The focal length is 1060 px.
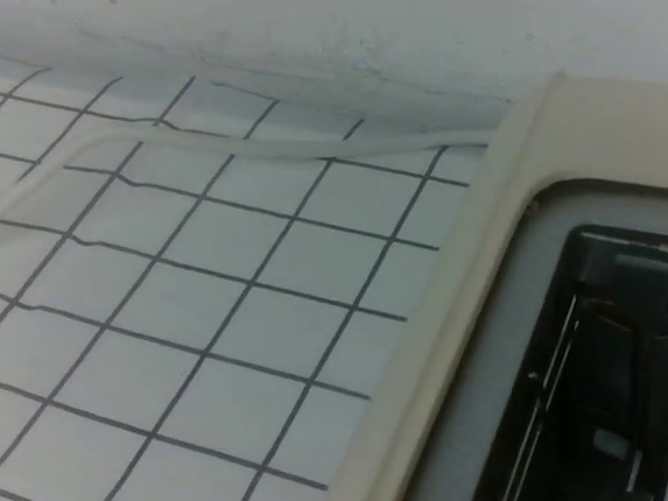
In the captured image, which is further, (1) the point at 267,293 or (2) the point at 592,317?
(1) the point at 267,293

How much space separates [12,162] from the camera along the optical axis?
54.5 cm

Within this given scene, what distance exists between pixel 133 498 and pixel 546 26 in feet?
0.784

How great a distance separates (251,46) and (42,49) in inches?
5.63

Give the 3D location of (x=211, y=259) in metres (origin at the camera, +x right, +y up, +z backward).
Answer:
(-0.053, -0.004, -0.460)

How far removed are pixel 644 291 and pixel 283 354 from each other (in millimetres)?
235

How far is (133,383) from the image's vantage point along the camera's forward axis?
420 millimetres

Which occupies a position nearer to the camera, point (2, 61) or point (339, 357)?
point (339, 357)

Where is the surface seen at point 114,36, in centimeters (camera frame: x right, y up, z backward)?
(-11.0, 10.8, -54.7)

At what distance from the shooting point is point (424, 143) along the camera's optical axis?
1.556 ft

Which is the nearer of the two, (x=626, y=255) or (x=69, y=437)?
(x=626, y=255)

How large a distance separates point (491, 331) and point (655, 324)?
0.034 meters

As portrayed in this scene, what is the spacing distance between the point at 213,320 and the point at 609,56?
0.190m

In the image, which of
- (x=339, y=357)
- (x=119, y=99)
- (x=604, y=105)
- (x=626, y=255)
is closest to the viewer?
(x=626, y=255)

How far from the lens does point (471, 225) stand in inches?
7.96

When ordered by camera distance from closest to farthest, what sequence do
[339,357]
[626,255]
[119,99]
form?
[626,255] < [339,357] < [119,99]

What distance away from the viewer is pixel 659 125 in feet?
0.672

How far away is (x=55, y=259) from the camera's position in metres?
0.485

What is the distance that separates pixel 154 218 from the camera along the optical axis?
48.7cm

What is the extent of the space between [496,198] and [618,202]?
0.023m

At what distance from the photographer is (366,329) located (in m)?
0.410

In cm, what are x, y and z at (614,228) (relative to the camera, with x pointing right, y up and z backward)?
(5.2, 0.4, -19.2)

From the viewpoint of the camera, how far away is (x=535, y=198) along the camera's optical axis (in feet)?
0.663
